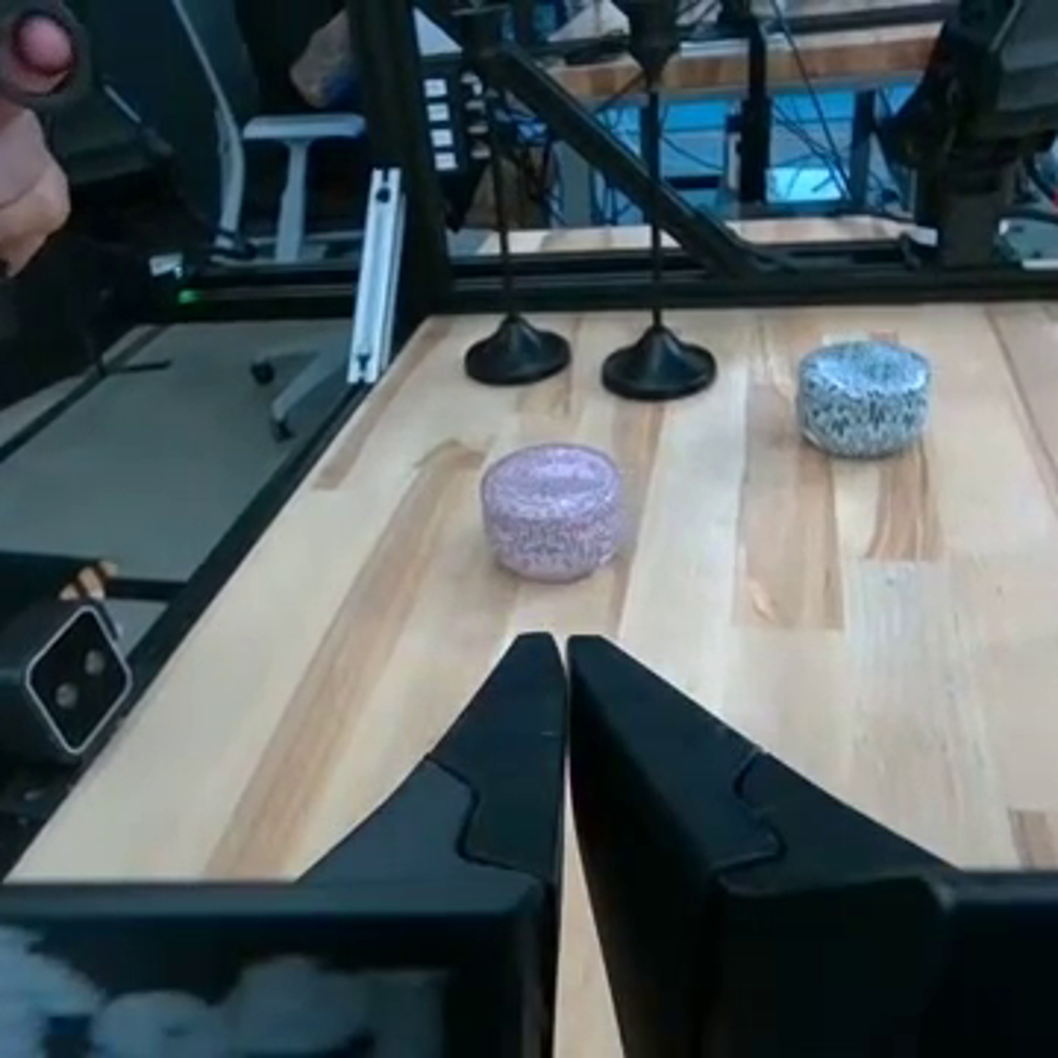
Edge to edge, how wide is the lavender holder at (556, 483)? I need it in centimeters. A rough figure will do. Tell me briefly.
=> To grasp the lavender holder at (556, 483), the gripper must open about 6 centimeters.
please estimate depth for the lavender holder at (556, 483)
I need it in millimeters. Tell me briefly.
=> From the viewpoint of this photo, the lavender holder at (556, 483) is 413 millimeters away.
